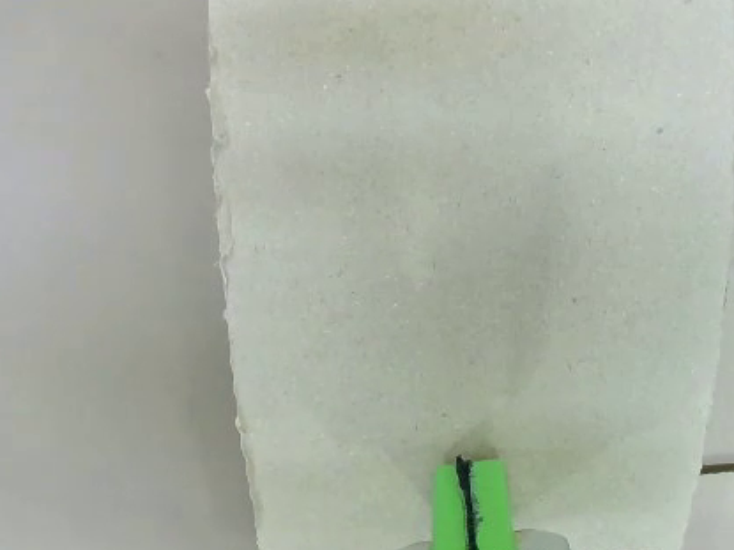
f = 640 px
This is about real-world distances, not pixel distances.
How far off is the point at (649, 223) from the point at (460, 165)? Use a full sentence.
Measured point to point, the point at (460, 165) and the point at (649, 223) are 4.2 centimetres apart.
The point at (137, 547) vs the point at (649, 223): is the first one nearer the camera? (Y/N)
N
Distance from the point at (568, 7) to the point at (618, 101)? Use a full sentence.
The estimated distance from the point at (568, 7) to the point at (618, 101) is 2.1 centimetres.
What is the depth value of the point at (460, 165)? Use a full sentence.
The distance from the camera to the point at (460, 165) is 12.6 centimetres.
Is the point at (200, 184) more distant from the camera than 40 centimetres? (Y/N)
N
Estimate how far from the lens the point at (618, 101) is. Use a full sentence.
The z-distance from the camera to the point at (618, 101) is 12.0 centimetres.
